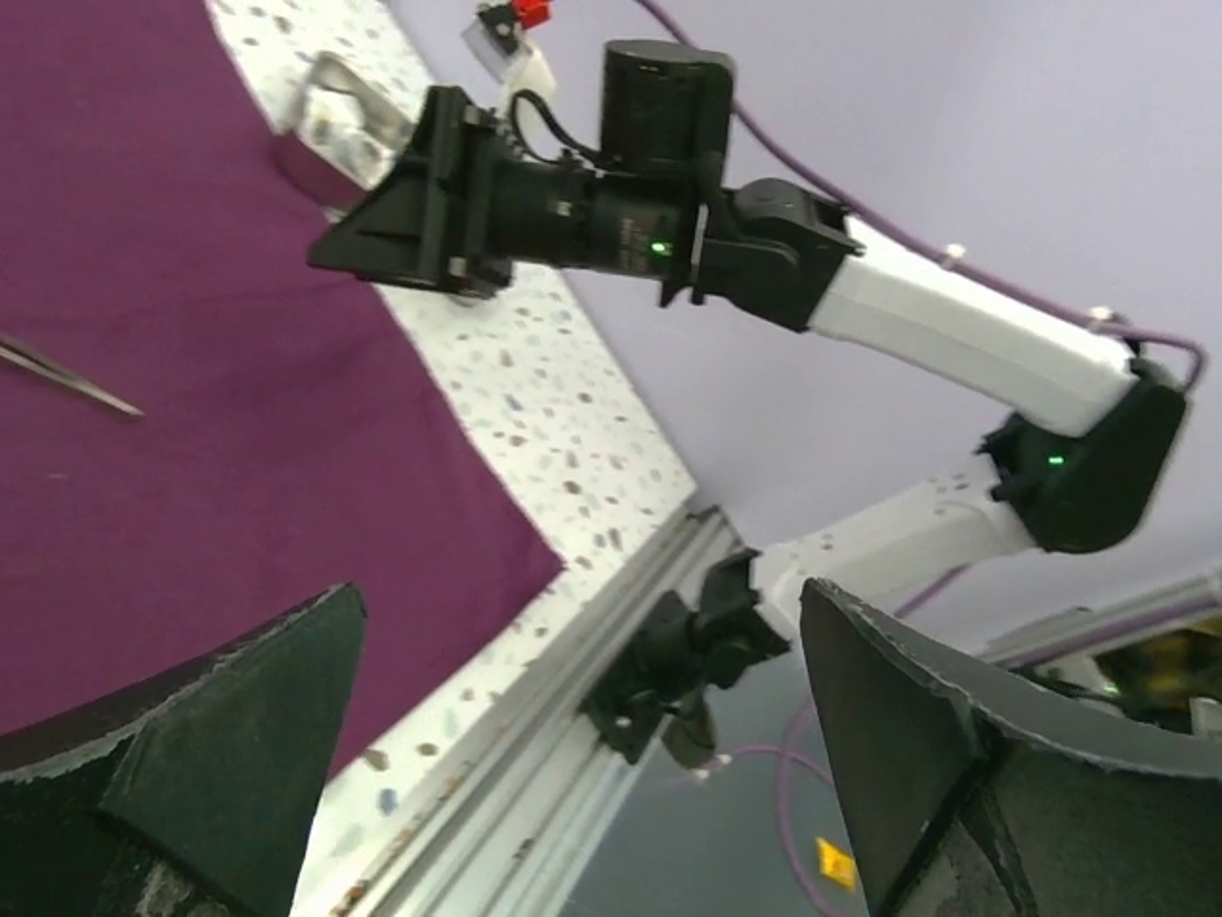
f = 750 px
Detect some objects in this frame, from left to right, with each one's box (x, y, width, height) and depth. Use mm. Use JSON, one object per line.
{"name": "purple cloth", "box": [0, 0, 559, 766], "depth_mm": 497}
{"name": "metal tweezers", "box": [0, 334, 143, 82], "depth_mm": 389}

